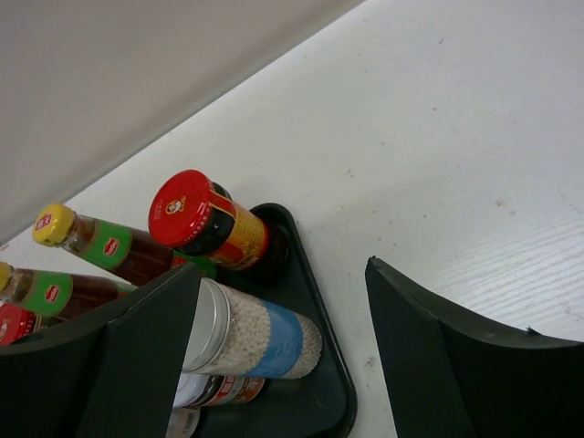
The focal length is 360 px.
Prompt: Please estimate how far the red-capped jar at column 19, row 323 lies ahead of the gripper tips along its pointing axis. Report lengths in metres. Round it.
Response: 0.06 metres.

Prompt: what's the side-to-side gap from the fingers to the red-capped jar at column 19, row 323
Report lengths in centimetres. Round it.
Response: Left: 25 centimetres.

